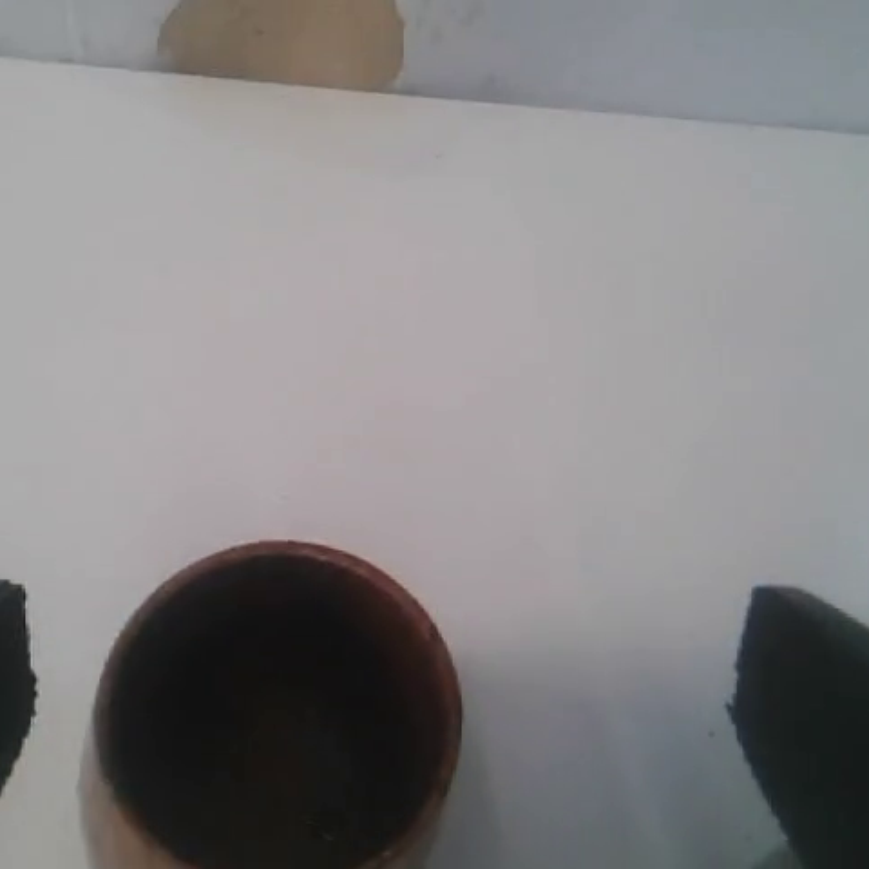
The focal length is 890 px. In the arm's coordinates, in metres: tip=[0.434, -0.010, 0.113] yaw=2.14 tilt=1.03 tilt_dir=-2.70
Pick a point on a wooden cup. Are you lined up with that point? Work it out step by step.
Wooden cup: pixel (274, 726)
Where the gripper would land if lowered straight down: (277, 835)
Offset right in the picture: about -0.002 m
Offset up in the picture: about 0.025 m
Picture right, in the arm's axes = (cos(yaw), sin(yaw)) = (cos(2.14), sin(2.14)) = (-0.539, 0.842)
Picture up, in the arm's axes = (-sin(yaw), cos(yaw)) = (-0.842, -0.539)
Move = offset right * picture right + offset up * picture up = -0.002 * (-0.539, 0.842) + 0.025 * (-0.842, -0.539) = (-0.020, -0.015) m
New position = tip + move = (0.434, -0.010) + (-0.020, -0.015) = (0.414, -0.025) m
Distance to move = sqrt((-0.020)^2 + (-0.015)^2) = 0.025 m
Lined up (within 0.02 m)? 0.025 >= 0.02, so no
